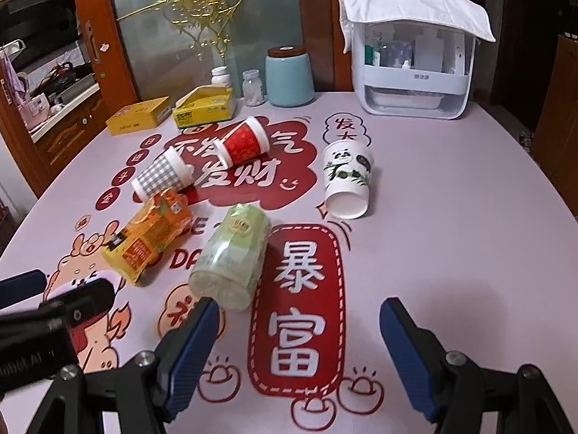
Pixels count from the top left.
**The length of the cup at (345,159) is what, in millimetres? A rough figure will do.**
Lengthwise, the cup at (345,159) comes in at around 103 mm.

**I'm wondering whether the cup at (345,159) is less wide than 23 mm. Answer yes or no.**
no

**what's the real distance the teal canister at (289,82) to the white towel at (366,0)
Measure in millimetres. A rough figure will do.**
The distance from the teal canister at (289,82) to the white towel at (366,0) is 254 mm.

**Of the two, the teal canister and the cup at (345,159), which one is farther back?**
Comparing how far the teal canister and the cup at (345,159) are from the camera, the farther is the teal canister.

